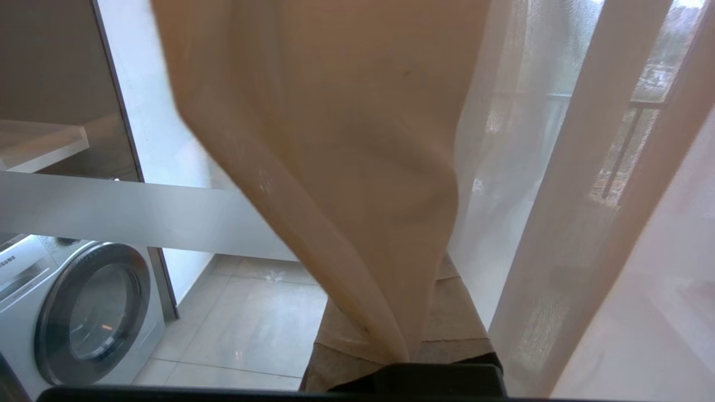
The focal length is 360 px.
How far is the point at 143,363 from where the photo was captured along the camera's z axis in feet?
4.943

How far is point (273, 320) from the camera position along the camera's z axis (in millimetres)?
1753

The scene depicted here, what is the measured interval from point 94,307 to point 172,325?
0.542 meters

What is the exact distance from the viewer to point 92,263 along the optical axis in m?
1.161

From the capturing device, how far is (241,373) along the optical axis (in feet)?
5.000

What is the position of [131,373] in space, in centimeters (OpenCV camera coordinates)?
(-91.3, 66.3, 143.6)

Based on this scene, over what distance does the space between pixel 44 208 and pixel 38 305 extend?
0.935m

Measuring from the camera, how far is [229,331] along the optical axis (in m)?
1.687

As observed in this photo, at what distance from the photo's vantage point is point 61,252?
3.499 feet

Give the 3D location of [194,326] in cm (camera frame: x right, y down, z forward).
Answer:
(-77.9, 56.0, 170.2)

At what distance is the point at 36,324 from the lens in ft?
3.303

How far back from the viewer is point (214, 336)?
166.1cm

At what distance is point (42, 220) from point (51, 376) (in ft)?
3.452

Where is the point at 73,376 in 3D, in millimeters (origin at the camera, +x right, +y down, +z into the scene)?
(-904, 531, 1133)

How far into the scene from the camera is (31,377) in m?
1.012
